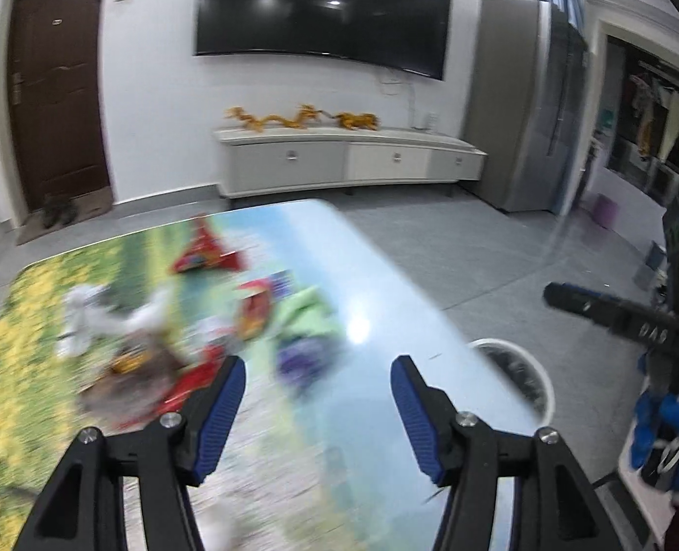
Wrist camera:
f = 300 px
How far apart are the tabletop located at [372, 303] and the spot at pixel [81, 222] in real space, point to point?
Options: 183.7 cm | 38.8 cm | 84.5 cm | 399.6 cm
183.7 cm
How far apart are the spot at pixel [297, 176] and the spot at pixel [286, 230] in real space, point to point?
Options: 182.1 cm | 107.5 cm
107.5 cm
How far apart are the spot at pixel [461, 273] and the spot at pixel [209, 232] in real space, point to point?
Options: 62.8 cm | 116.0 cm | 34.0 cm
116.0 cm
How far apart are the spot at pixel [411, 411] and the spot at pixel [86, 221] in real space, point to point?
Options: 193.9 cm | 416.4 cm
193.9 cm
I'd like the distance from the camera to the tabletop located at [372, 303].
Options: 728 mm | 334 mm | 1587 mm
334 mm
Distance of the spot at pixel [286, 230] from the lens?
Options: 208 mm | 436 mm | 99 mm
436 mm
